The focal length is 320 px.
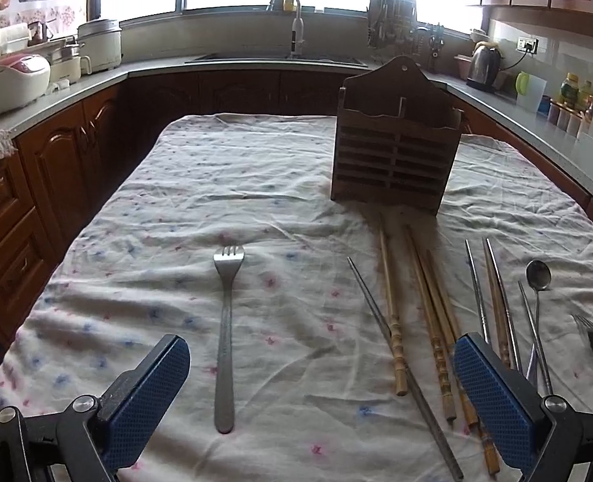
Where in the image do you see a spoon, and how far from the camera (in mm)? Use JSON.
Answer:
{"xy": [539, 275], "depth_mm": 289}

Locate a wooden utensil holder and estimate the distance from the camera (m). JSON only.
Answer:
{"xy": [396, 143], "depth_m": 0.347}

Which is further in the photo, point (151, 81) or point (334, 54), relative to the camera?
point (334, 54)

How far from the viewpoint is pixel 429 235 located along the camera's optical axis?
35.2 cm

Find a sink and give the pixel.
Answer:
(277, 56)

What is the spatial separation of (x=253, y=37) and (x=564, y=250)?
1819mm

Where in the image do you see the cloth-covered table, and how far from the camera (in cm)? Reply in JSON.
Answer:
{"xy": [250, 193], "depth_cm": 40.4}

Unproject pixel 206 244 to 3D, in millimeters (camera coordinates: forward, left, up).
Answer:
(321, 91, -3)

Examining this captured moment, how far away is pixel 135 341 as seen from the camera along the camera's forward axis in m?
0.22

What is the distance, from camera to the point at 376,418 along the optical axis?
0.610 feet

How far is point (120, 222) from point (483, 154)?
26.48 inches

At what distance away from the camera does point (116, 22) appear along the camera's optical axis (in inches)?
50.45

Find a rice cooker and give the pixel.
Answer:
[11, 82]

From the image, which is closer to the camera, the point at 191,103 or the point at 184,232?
the point at 184,232

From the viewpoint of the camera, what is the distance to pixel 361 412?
7.48 inches

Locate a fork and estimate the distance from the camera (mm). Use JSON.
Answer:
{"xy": [227, 335], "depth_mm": 237}

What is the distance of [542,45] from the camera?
106.1 cm

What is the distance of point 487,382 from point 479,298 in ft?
0.75

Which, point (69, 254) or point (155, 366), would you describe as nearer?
point (155, 366)

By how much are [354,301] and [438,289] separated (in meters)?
0.09

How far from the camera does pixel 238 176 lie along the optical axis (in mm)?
442

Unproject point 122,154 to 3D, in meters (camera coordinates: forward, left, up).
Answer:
(1.310, 0.811, 0.395)

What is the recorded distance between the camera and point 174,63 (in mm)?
1267
